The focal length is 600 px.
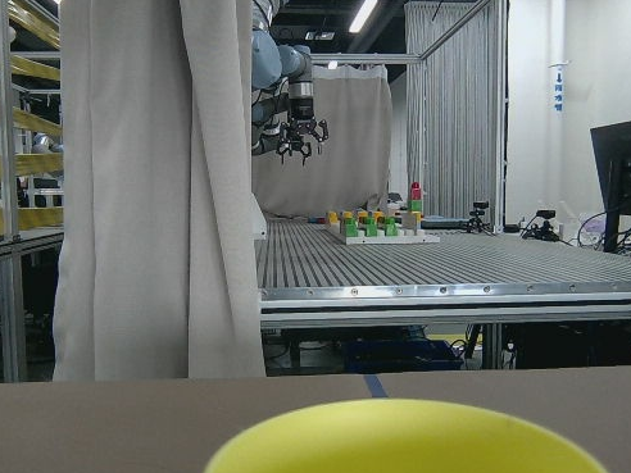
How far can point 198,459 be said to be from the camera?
32.0 centimetres

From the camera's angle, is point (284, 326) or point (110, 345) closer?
point (110, 345)

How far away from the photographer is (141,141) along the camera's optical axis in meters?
0.960

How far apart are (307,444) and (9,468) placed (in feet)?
0.774

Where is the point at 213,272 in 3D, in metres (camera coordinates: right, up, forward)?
(-0.165, -0.058, 0.965)

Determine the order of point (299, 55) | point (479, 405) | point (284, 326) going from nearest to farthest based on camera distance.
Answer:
point (479, 405) → point (284, 326) → point (299, 55)

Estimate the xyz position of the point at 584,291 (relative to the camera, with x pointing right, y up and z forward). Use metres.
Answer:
(0.492, -0.101, 1.085)

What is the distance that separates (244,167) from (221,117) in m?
0.085

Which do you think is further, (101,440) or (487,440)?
(101,440)

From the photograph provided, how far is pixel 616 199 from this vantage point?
2.028m

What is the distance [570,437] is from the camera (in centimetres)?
34.3

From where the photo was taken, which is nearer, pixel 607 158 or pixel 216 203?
pixel 216 203

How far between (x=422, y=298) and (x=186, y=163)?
18.46 inches

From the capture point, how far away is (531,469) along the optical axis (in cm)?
14.0

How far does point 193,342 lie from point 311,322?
0.205 metres

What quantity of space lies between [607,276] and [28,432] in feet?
3.606

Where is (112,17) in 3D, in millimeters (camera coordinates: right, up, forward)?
(-321, 347, 952)

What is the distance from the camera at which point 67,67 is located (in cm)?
97.6

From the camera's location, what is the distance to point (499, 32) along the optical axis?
2.285 m

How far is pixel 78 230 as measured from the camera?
3.174 ft

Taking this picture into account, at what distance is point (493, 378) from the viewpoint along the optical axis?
0.446 meters

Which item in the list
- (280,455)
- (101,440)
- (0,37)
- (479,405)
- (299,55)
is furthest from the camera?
(0,37)

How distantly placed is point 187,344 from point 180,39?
1.657 feet
